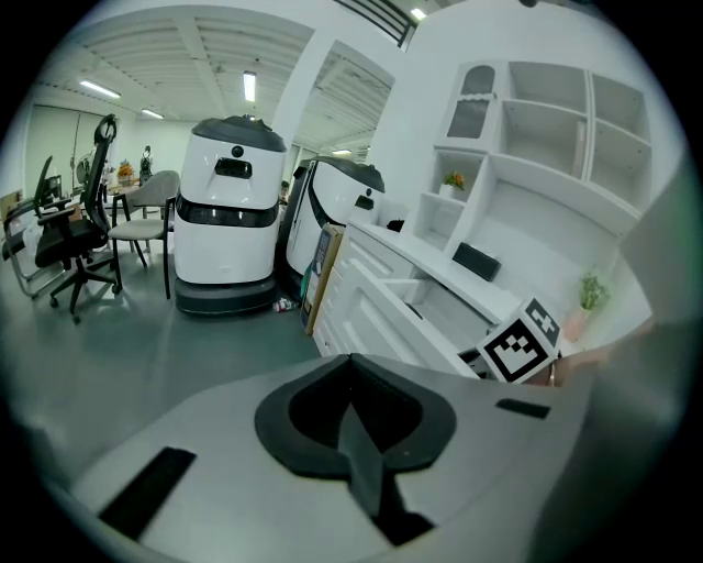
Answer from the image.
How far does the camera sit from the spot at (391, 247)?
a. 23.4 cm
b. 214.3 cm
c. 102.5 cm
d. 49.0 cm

d.

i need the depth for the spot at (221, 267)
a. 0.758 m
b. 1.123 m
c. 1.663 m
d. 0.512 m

a.

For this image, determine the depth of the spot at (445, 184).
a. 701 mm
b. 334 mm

a.

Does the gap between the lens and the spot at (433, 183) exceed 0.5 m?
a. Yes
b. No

a.

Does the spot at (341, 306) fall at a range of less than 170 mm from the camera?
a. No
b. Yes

a.

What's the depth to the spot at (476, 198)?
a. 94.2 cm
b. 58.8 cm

b.

